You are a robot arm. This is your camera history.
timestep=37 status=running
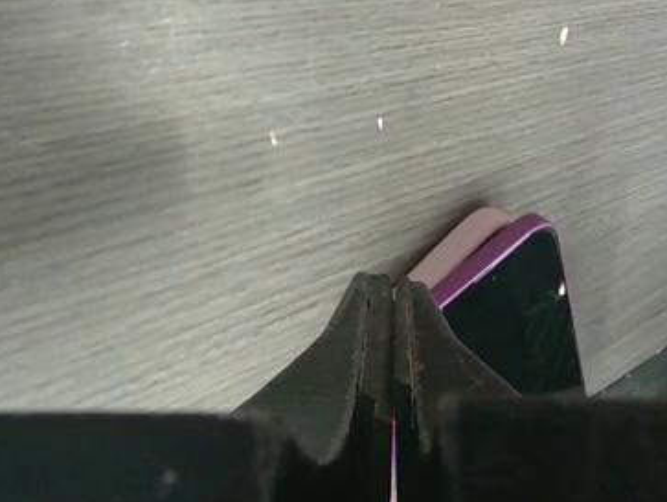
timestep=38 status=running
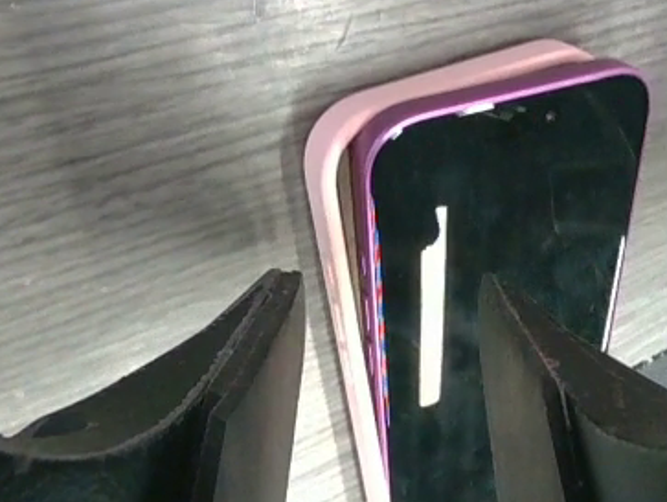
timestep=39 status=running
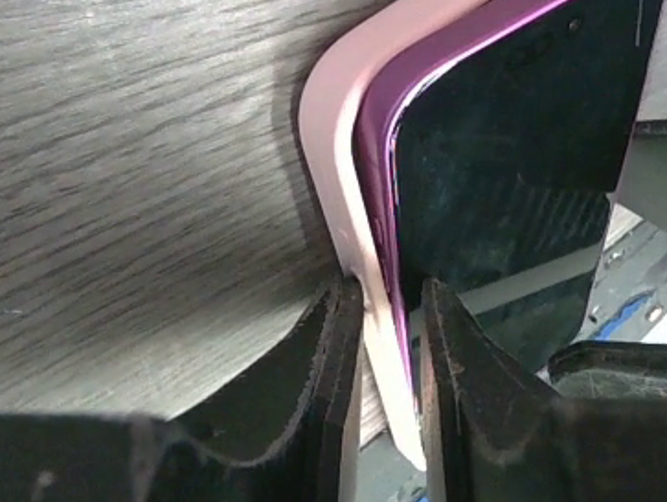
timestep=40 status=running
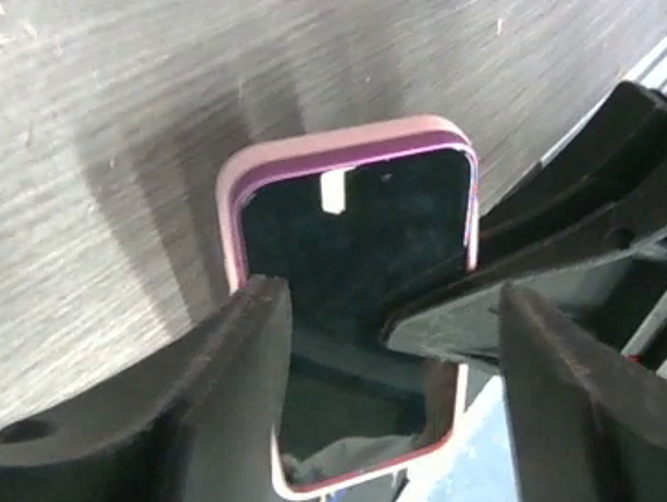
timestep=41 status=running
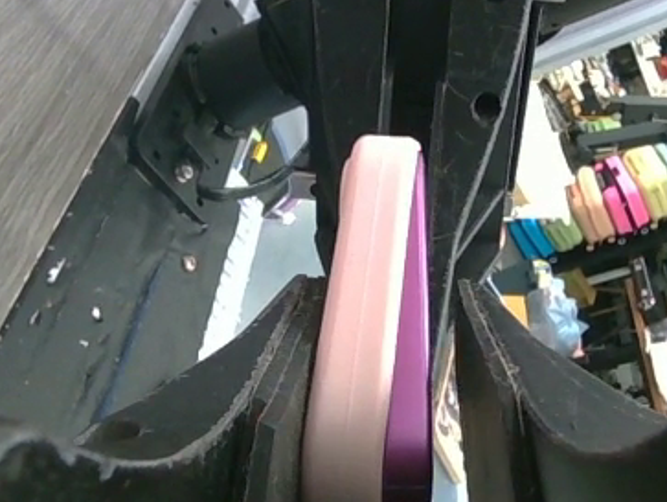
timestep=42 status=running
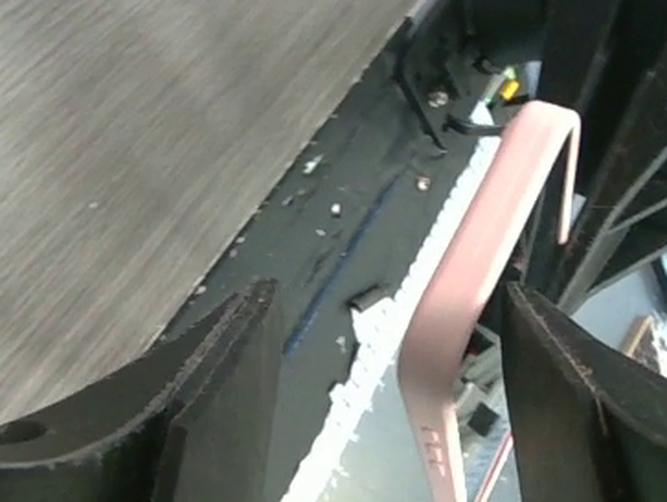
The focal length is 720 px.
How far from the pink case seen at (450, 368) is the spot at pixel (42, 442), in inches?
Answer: Approximately 3.2 inches.
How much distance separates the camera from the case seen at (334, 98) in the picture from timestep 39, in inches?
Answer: Approximately 4.4 inches.
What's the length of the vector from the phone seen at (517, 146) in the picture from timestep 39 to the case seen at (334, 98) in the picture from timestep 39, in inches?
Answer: Approximately 1.6 inches.
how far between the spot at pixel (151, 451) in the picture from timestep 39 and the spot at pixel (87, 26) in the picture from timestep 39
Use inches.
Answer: Approximately 2.7 inches.
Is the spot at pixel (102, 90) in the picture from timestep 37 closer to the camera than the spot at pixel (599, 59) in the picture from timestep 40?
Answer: Yes.
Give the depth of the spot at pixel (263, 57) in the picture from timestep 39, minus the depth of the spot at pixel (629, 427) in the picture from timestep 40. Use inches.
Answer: 1.6 inches.
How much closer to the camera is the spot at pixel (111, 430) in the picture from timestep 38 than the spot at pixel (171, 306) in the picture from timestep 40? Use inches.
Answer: 6.3 inches.
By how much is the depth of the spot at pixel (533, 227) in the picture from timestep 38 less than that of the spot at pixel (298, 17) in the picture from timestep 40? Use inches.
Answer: 3.3 inches.
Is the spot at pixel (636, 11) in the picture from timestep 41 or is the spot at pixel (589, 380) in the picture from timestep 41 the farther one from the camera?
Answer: The spot at pixel (636, 11) in the picture from timestep 41.
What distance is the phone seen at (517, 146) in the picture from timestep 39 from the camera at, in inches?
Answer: Approximately 5.2 inches.
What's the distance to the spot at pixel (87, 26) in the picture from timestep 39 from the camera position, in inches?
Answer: Approximately 3.5 inches.
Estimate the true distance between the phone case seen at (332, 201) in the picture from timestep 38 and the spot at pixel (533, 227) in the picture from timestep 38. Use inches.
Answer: Approximately 1.9 inches.
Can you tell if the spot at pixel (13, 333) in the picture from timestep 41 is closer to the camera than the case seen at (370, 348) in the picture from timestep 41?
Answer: No.
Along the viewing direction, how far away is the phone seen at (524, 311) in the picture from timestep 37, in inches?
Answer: Approximately 9.6 inches.
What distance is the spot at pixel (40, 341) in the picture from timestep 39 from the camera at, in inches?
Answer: Approximately 4.3 inches.
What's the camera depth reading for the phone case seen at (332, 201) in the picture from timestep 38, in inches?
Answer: Approximately 5.7 inches.
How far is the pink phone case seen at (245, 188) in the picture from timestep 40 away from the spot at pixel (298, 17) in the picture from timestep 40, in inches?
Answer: Approximately 3.4 inches.
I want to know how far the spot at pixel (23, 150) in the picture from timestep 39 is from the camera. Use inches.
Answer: Approximately 3.6 inches.
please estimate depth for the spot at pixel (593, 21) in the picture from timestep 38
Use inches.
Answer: Approximately 6.6 inches.
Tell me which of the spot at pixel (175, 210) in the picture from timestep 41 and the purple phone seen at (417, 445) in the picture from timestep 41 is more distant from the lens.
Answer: The spot at pixel (175, 210) in the picture from timestep 41.
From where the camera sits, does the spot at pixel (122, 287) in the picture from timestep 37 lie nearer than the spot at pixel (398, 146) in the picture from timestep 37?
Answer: Yes.
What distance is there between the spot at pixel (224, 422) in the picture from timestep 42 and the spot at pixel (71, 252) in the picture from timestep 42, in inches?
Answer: Approximately 7.9 inches.
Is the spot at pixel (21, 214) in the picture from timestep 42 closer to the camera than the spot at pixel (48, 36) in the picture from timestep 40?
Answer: No.
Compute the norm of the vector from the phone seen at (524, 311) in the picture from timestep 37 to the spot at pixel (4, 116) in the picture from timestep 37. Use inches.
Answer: Approximately 6.7 inches.
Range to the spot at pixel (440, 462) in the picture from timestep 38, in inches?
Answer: Approximately 7.8 inches.
